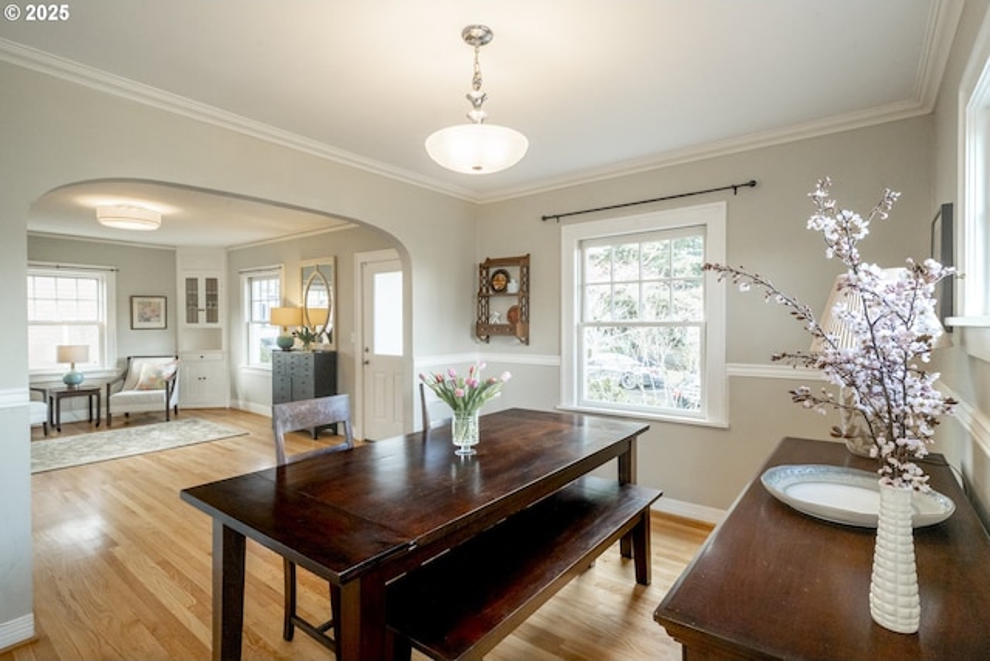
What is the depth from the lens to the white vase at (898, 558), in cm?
79.1
